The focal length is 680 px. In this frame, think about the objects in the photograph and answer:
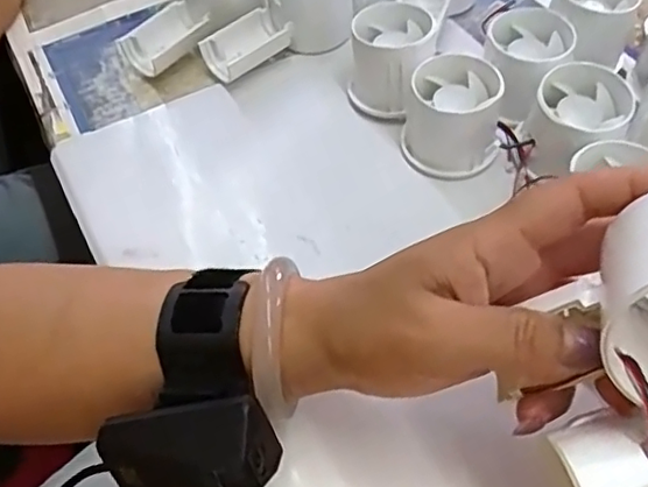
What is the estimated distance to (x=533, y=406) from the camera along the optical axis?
248 millimetres

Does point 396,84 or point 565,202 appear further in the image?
point 396,84

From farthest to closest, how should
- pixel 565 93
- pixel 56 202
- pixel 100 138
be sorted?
pixel 56 202 > pixel 100 138 > pixel 565 93

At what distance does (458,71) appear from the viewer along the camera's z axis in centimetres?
39.8

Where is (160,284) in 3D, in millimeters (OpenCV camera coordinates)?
(-73, 18, 305)

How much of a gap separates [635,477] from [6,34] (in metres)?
0.493

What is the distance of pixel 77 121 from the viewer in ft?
1.447

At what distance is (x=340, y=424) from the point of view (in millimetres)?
309

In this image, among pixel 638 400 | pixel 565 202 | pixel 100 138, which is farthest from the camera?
pixel 100 138

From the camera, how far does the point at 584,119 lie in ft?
1.232

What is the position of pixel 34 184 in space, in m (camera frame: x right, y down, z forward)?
(-0.281, -0.057, 0.657)

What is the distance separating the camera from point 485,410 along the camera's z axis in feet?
1.018

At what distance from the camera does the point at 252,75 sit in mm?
459

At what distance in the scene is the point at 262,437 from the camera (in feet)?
0.838

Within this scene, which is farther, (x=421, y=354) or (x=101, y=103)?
(x=101, y=103)

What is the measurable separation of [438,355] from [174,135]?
0.885ft

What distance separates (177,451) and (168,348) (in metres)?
0.042

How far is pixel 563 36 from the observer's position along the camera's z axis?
16.16 inches

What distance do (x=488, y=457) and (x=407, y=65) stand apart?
0.733 feet

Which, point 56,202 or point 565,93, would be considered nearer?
point 565,93

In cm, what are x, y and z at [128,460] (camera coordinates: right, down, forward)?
(-7.7, 8.5, 27.0)

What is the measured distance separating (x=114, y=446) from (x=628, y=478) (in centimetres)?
18.9

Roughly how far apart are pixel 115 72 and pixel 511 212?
32.8cm
